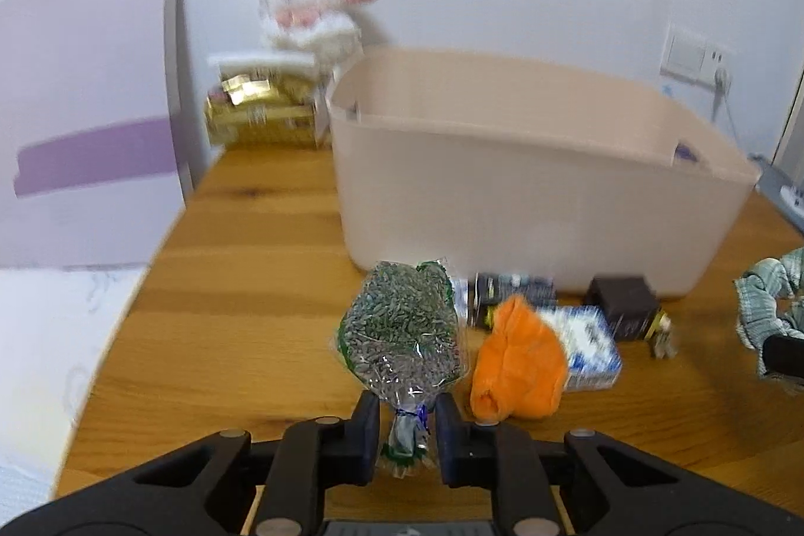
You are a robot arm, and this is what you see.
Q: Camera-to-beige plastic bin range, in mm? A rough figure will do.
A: 220 mm
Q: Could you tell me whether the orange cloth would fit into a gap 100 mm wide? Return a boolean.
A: true
